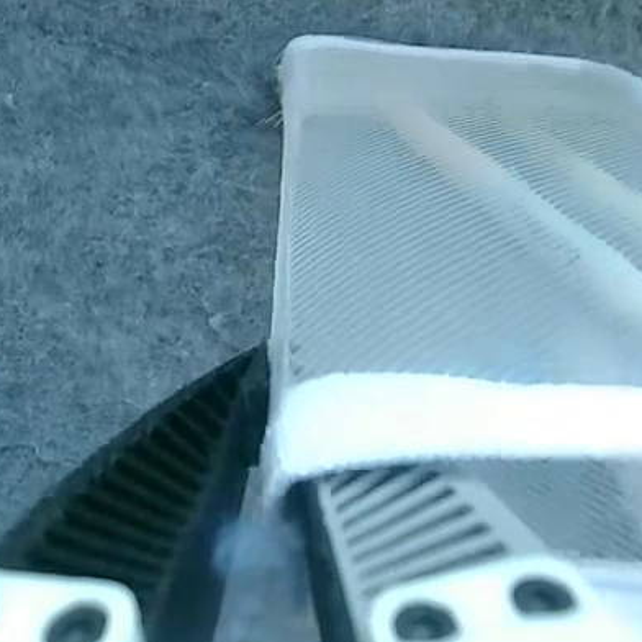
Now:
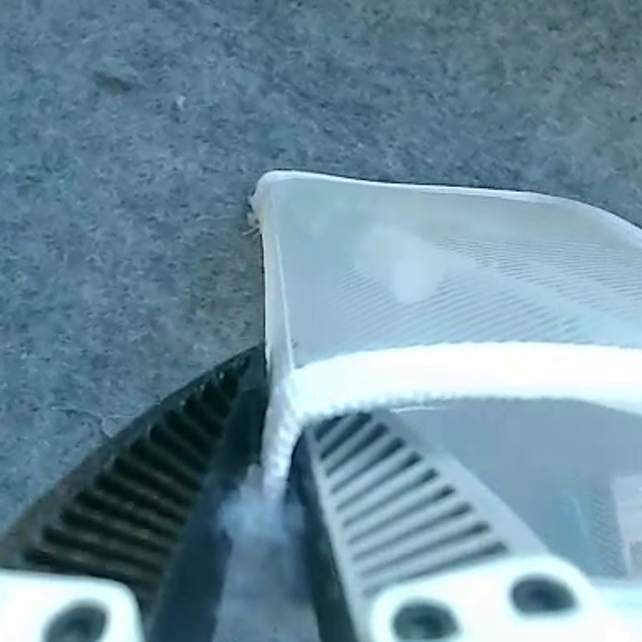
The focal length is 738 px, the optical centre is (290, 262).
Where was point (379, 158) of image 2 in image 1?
[228, 89]
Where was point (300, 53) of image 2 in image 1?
[116, 7]
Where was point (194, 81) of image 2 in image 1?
[17, 74]
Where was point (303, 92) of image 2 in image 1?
[132, 48]
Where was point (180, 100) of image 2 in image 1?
[10, 99]
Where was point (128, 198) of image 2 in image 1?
out of view
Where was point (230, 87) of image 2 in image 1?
[55, 69]
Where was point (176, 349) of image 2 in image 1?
[85, 354]
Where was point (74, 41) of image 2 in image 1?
out of view
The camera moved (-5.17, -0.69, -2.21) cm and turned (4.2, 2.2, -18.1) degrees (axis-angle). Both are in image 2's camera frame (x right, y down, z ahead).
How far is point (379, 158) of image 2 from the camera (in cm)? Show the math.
In image 1: (228, 89)
Lens distortion: small
With the camera's turn undone = (228, 89) rotated by (-4.2, -2.2, 18.1) degrees = (249, 129)
Disparity in x = 249 - 379 = -130 px
Pixels from centre = 249 - 290 = -41 px
Depth = (focal length · move right - pixels from centre · move ahead) / disparity = (738 · (-5.17) - (-41) · (-2.21)) / (-130) = (-3815.46 - 90.61) / (-130) = -3906.07 / (-130) = 30.0 cm
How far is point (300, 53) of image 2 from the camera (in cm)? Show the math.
In image 1: (116, 7)
Lens distortion: small
With the camera's turn undone = (116, 7) rotated by (-4.2, -2.2, 18.1) degrees = (169, 19)
Disparity in x = 169 - 300 = -131 px
Pixels from centre = 169 - 290 = -121 px
Depth = (focal length · move right - pixels from centre · move ahead) / disparity = (738 · (-5.17) - (-121) · (-2.21)) / (-131) = (-3815.46 - 267.41) / (-131) = -4082.87 / (-131) = 31.2 cm
